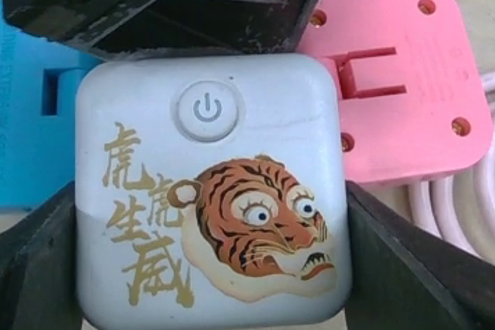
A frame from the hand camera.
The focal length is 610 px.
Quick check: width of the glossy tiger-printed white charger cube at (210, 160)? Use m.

0.054 metres

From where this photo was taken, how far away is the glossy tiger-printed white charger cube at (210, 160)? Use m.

0.122 metres

